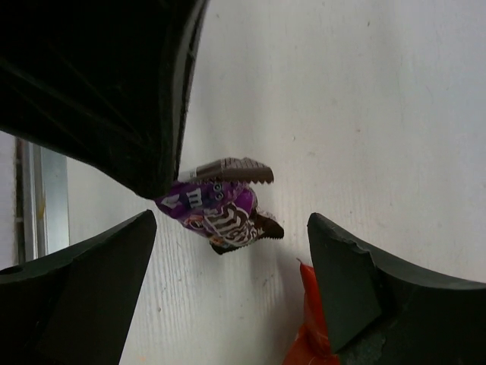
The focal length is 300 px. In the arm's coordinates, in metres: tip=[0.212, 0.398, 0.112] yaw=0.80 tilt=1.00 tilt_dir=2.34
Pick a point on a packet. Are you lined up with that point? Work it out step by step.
Packet: at (211, 199)
Where the gripper would land if it went straight down: (230, 220)
Error right in the picture ~ -0.009 m
Error up in the picture ~ 0.009 m
Picture right, in the arm's axes = (cos(yaw), sin(yaw)) = (cos(0.80), sin(0.80)) = (0.697, 0.717)
Picture up, in the arm's axes = (-sin(yaw), cos(yaw)) = (-0.717, 0.697)
Move = error right * picture right + error up * picture up = -0.009 * (0.697, 0.717) + 0.009 * (-0.717, 0.697) = (-0.013, 0.000) m
Target = tip + move = (0.212, 0.398) + (-0.013, 0.000) = (0.199, 0.398) m
Distance to move = sqrt((-0.013)**2 + 0.000**2) = 0.013 m
Lined up (within 0.02 m)? 0.013 < 0.02, so yes
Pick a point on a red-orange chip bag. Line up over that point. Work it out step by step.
Red-orange chip bag: at (311, 349)
Where the gripper would land if it went straight down: (230, 220)
Error right in the picture ~ 0.048 m
Error up in the picture ~ -0.077 m
Picture right, in the arm's axes = (cos(yaw), sin(yaw)) = (cos(0.80), sin(0.80)) = (0.697, 0.717)
Picture up, in the arm's axes = (-sin(yaw), cos(yaw)) = (-0.717, 0.697)
Move = error right * picture right + error up * picture up = 0.048 * (0.697, 0.717) + (-0.077) * (-0.717, 0.697) = (0.089, -0.019) m
Target = tip + move = (0.212, 0.398) + (0.089, -0.019) = (0.301, 0.379) m
Distance to move = sqrt(0.089**2 + (-0.019)**2) = 0.091 m
Already lined up (within 0.02 m)? 0.091 >= 0.02, so no
